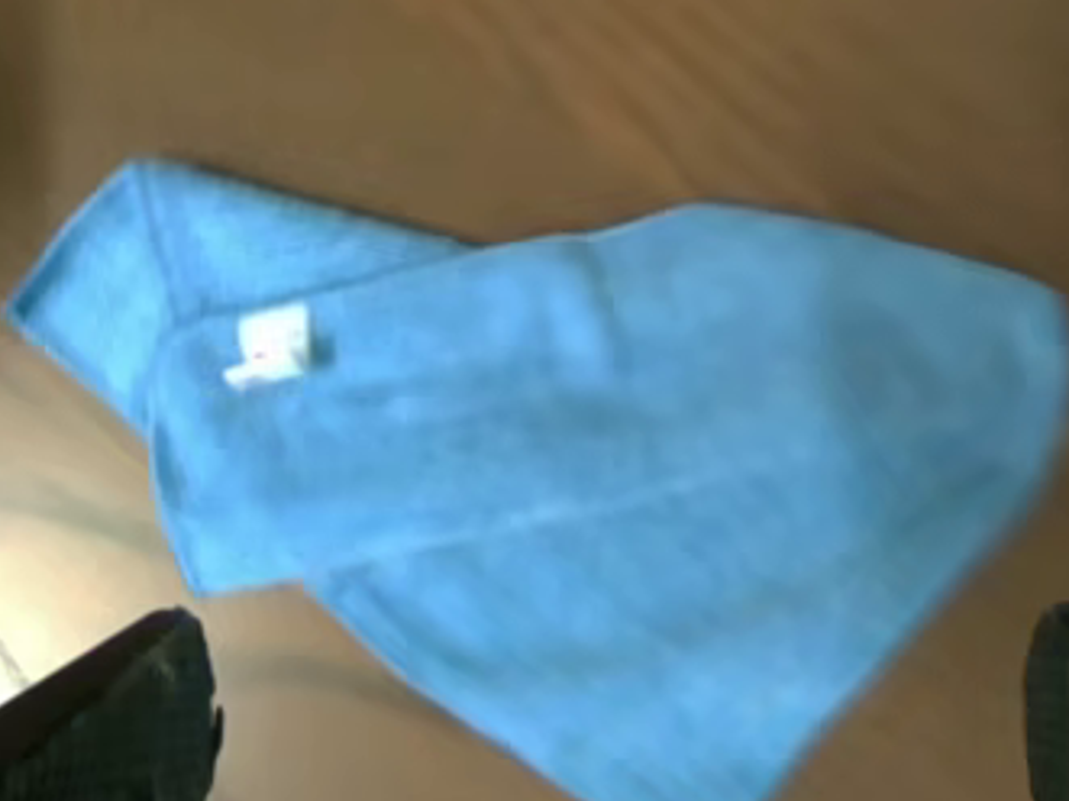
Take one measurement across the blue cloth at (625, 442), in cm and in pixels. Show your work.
Actual size ≈ 30.7 cm
Opposite edges: (140, 163), (927, 616)
Apparent size = √((927 - 140)² + (616 - 163)²) = 908 px
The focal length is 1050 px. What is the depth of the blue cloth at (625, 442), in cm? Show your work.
Distance from the camera = focal length · actual size / apparent size = 1050 · 30.7 / 908 = 35.5 cm
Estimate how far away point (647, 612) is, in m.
0.343
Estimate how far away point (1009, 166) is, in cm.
38.9
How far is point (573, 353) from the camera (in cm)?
35.4
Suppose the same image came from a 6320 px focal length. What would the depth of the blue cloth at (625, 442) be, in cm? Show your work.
Distance from the camera = focal length · actual size / apparent size = 6320 · 30.7 / 908 = 213.7 cm
